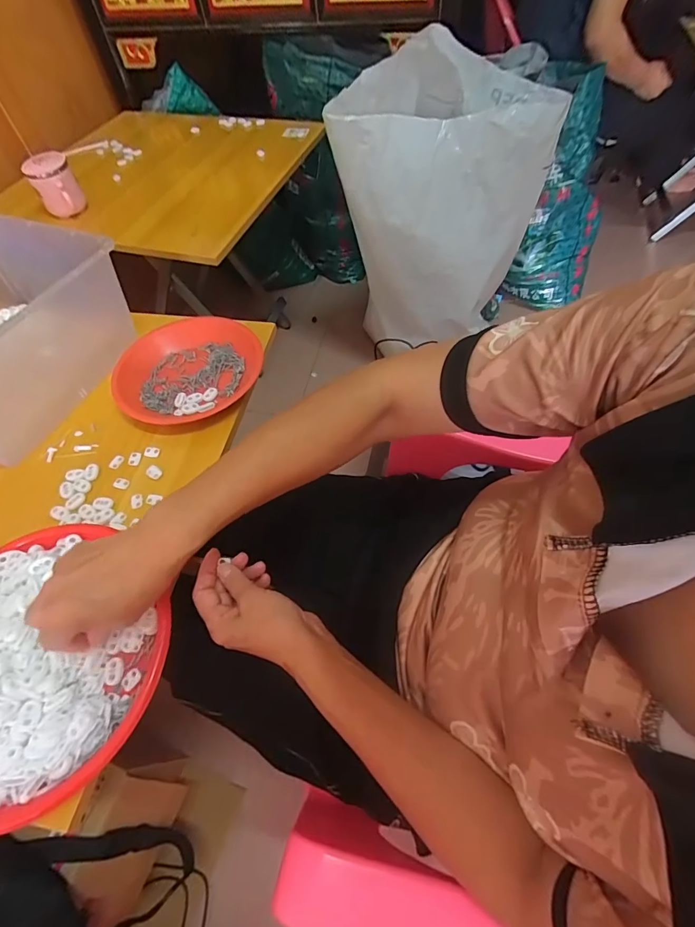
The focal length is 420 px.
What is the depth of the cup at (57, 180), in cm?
82.4
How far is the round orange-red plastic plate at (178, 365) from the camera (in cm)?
57.0
